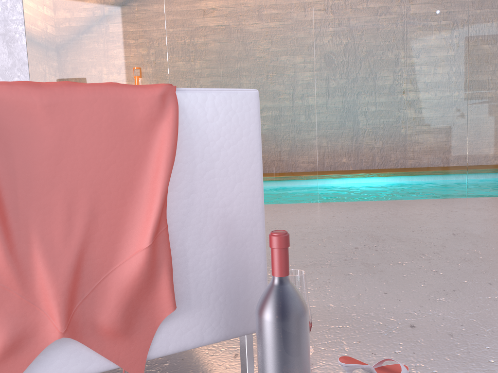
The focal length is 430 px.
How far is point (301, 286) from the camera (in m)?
1.188
